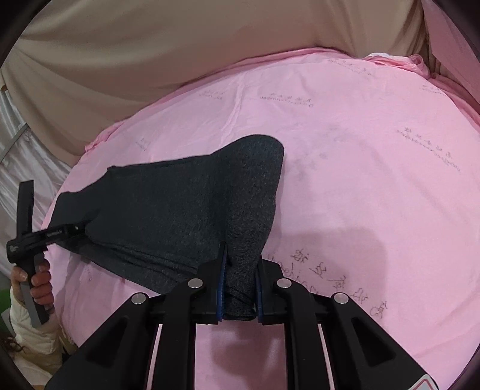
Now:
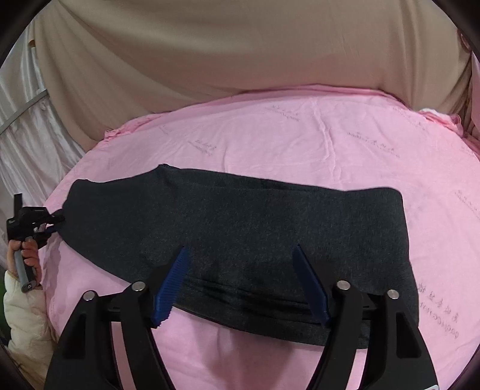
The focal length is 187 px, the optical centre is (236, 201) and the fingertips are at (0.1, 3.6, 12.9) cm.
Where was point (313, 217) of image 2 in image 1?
[181, 183]
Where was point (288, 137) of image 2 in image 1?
[205, 117]
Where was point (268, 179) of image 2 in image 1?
[167, 160]
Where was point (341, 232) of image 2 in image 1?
[199, 190]
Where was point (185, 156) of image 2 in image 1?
[129, 155]
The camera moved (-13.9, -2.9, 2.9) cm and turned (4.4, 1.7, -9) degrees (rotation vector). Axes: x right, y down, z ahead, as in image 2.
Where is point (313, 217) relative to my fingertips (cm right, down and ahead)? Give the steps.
Match in image 1: (181, 183)
Lens distortion: small
With the camera's turn undone = (181, 183) rotated by (-4.4, -1.7, 9) degrees = (178, 188)
Parallax in x = 178 - 313 = -135 px
Pixels from centre = 178 - 236 = -58 px
Depth = (focal length * move right - pixels from centre * move ahead) / parallax = (187 * (-13.9) - (-58) * 2.9) / (-135) = (-2599.3 - (-168.2)) / (-135) = -2431.1 / (-135) = 18.0 cm
Right of the camera ~ 7.9 cm
Down from the camera ~ 1.7 cm
From the fingertips = (right, down, depth) - fingertips = (7.9, 1.7, 18.0) - (0.1, 3.6, 12.9) = (7.8, -1.9, 5.1) cm
If I closed now, would that point be between the fingertips? no
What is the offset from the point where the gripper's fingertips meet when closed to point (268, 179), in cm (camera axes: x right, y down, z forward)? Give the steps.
Match in image 1: (167, 160)
Lens distortion: small
With the camera's turn undone = (167, 160) rotated by (-4.4, -1.7, 9) degrees = (168, 164)
Parallax in x = 168 - 268 = -100 px
Pixels from centre = 168 - 236 = -68 px
Depth = (focal length * move right - pixels from centre * move ahead) / parallax = (187 * (-13.9) - (-68) * 2.9) / (-100) = (-2599.3 - (-197.2)) / (-100) = -2402.1 / (-100) = 24.0 cm
Right of the camera ~ 4.3 cm
Down from the camera ~ -2.8 cm
From the fingertips = (right, down, depth) - fingertips = (4.3, -2.8, 24.0) - (0.1, 3.6, 12.9) = (4.2, -6.4, 11.1) cm
If I closed now, would that point be between the fingertips? no
